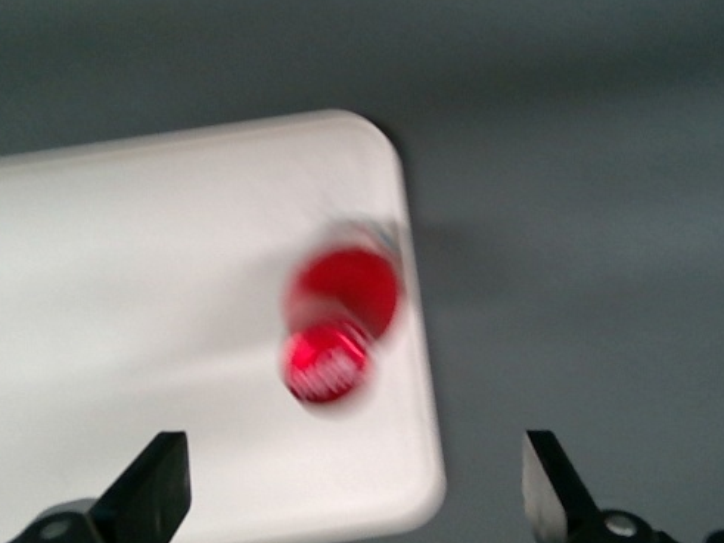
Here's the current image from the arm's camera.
Query: Which lies at the greater depth: the bottle located at (335, 326) or the surface at (171, 374)?
a: the surface at (171, 374)
b: the bottle located at (335, 326)
Result: a
Query: Please tell me the depth of the surface at (39, 422) as seen from the camera.
a: 11.4 centimetres
b: 36.3 centimetres
c: 64.6 centimetres
d: 20.4 centimetres
Result: b
Query: If I'm looking through this camera, how far away is the surface at (659, 291)?
a: 57.9 centimetres
b: 21.5 centimetres
c: 35.3 centimetres
d: 95.0 centimetres
Result: c
Query: Please tell me the depth of the surface at (118, 92) as seen from the camera.
a: 32.5 centimetres
b: 18.1 centimetres
Result: a
